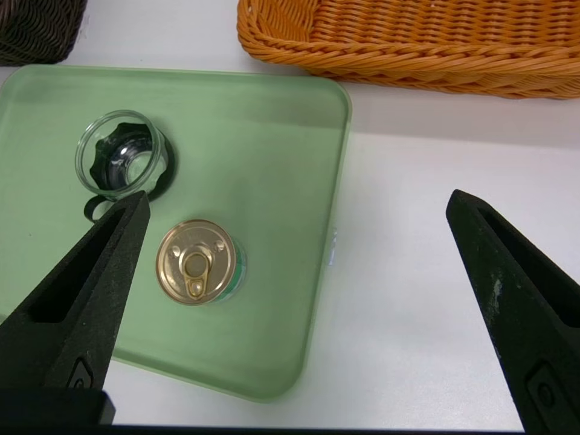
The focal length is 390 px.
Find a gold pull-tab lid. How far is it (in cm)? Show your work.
Location: (196, 264)
Opposite edges: (191, 297), (199, 251)
Apparent size = √((199 - 191)² + (297 - 251)²) = 47 px
Physical size ≈ 3.5 cm
Distance = focal length × physical size / apparent size = 390 × 3.5 / 47 = 29.0 cm
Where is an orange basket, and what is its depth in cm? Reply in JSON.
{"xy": [516, 49], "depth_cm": 23.0}
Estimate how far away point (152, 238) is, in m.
0.352
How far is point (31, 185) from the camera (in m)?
0.399
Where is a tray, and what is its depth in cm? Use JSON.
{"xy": [255, 127], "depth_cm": 35.5}
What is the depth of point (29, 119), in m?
0.421
